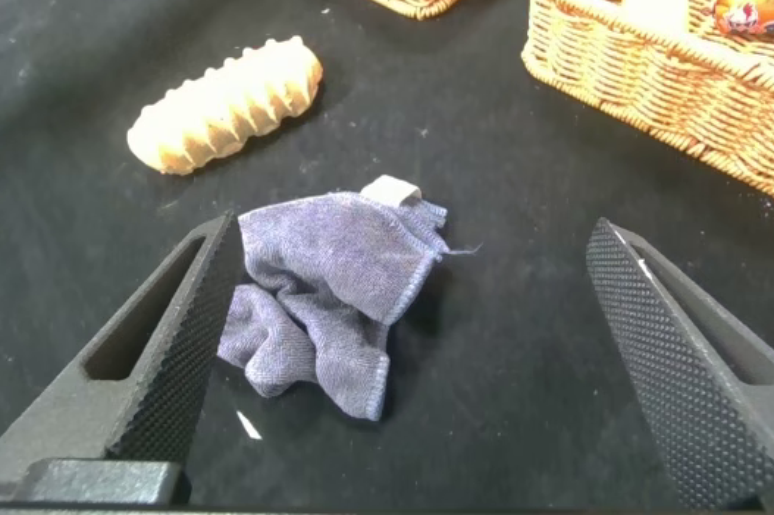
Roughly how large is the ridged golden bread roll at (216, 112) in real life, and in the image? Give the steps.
True size ≈ 14.3 cm
Edge pixels: (137, 155), (317, 59)
Apparent size = sqrt((317 - 137)^2 + (155 - 59)^2) = 204 px
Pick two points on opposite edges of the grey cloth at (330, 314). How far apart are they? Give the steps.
True size ≈ 9.7 cm
Edge pixels: (319, 382), (351, 193)
Apparent size = sqrt((351 - 319)^2 + (382 - 193)^2) = 192 px
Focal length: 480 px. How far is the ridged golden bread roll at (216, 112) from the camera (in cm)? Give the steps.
Depth = focal length * true size / apparent size = 480 * 14.3 / 204 = 33.6 cm
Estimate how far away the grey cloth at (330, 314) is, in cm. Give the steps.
Depth = focal length * true size / apparent size = 480 * 9.7 / 192 = 24.2 cm
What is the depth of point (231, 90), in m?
0.327
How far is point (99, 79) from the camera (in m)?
0.430
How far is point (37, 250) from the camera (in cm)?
35.8
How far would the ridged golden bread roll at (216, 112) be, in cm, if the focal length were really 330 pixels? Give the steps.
Depth = focal length * true size / apparent size = 330 * 14.3 / 204 = 23.1 cm
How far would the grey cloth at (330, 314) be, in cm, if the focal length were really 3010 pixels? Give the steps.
Depth = focal length * true size / apparent size = 3010 * 9.7 / 192 = 152.1 cm
